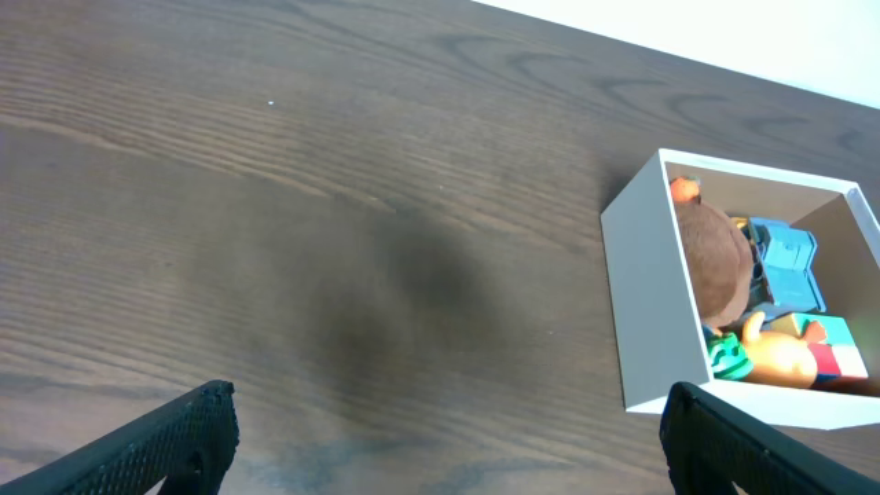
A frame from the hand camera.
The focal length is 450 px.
(1) Which side would I find the orange pompom on relative to my fingers, left or right?
Solution: Right.
(2) How far to go forward till I'm level with the brown plush toy? In inches, please. Roughly is fine.
Solution: ~9 inches.
(3) Given the gripper's current pointing direction, how far ahead of the fingertips is the box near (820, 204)? In inches, please. Roughly is fine.
Solution: ~12 inches.
(4) Please estimate how far the orange pompom lies ahead of the gripper tips along its pointing axis. In inches, please. Roughly is fine.
Solution: ~11 inches.
(5) Sideways, where's the box compared to the fingertips? In inches, please. Roughly is fine.
Solution: 13 inches right.
